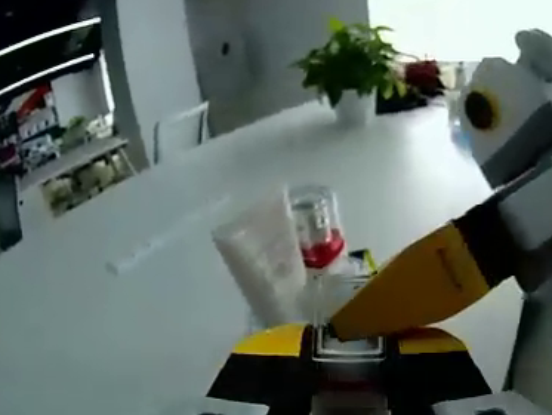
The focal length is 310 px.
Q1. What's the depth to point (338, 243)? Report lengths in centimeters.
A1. Approximately 23.5 cm.

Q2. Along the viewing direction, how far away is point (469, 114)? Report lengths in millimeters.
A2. About 148 mm.

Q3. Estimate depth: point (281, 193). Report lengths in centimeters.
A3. I'd say 19.7 cm.

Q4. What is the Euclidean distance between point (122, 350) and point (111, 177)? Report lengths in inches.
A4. Approximately 153.1 in.

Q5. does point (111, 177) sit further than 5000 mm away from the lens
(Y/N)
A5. N.

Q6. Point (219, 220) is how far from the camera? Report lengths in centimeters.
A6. Estimated at 60.3 cm.

